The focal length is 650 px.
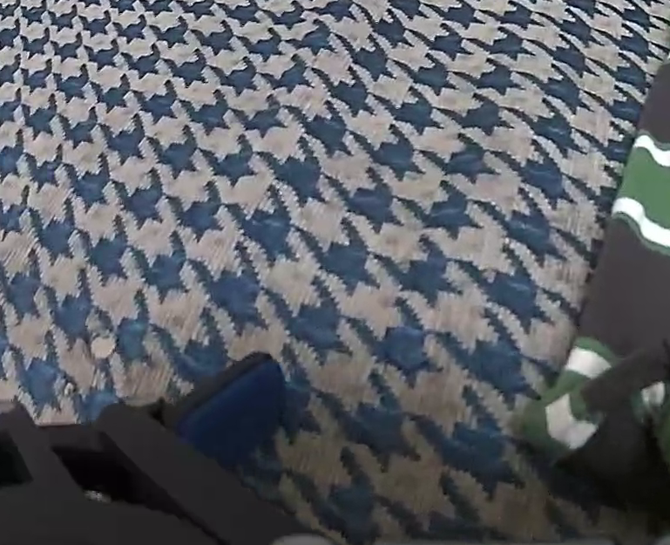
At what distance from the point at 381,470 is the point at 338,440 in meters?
0.013

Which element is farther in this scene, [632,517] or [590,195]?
[590,195]

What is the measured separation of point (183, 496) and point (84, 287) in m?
0.128

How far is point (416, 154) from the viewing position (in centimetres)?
20.4

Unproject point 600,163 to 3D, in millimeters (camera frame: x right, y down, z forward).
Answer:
(83, -34, 191)

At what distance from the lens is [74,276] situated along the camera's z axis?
0.631ft

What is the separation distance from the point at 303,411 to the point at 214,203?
75 mm

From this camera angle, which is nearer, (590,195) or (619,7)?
(590,195)

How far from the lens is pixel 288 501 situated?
0.478ft

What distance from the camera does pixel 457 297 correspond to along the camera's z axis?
0.168 m

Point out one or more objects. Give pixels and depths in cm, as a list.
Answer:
- houndstooth blanket (219,132): 22.2 cm

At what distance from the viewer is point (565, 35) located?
232 millimetres

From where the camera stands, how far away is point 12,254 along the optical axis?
200 mm

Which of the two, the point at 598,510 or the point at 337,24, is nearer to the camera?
the point at 598,510

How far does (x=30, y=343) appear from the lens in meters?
0.181

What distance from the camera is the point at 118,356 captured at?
0.570 ft

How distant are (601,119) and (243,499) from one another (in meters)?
0.181

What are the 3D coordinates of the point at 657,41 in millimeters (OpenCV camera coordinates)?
(129, -94, 229)
